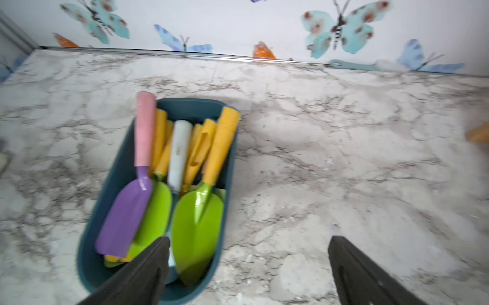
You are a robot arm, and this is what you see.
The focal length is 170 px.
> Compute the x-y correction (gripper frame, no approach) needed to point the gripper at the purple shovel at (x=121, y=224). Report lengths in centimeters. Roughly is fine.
left by 15 and down by 8
